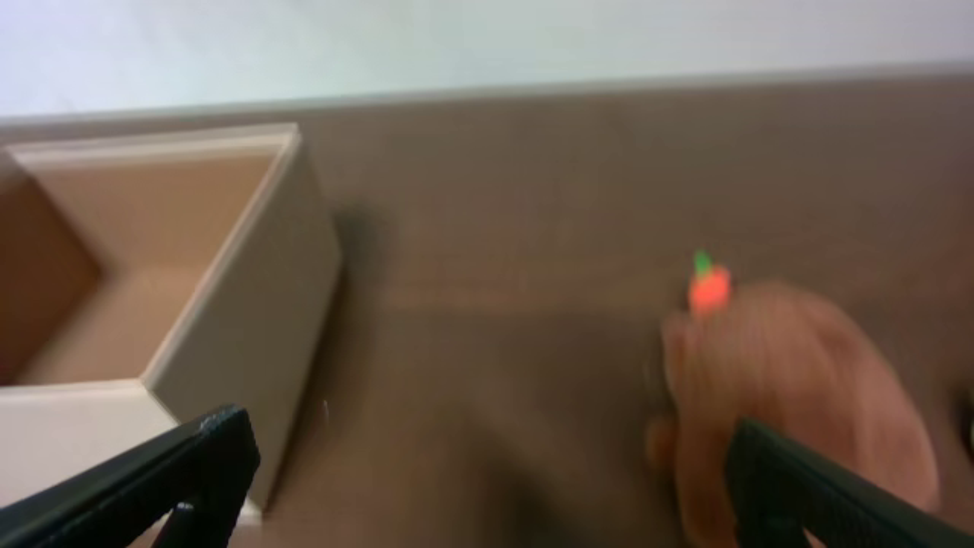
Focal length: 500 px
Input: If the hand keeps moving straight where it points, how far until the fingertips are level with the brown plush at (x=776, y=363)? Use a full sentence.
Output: The gripper's remaining advance to be level with the brown plush at (x=776, y=363) is 0.083 meters.
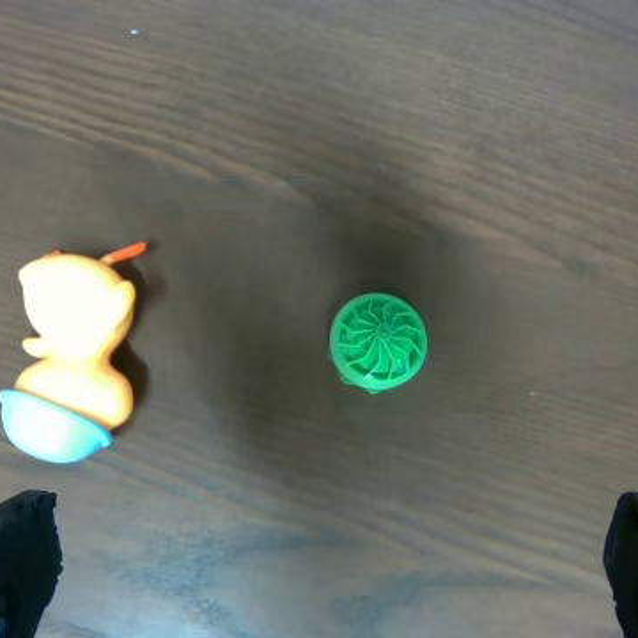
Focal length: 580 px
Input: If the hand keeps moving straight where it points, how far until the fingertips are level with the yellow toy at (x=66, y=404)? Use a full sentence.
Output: The gripper's remaining advance to be level with the yellow toy at (x=66, y=404) is 0.147 meters.
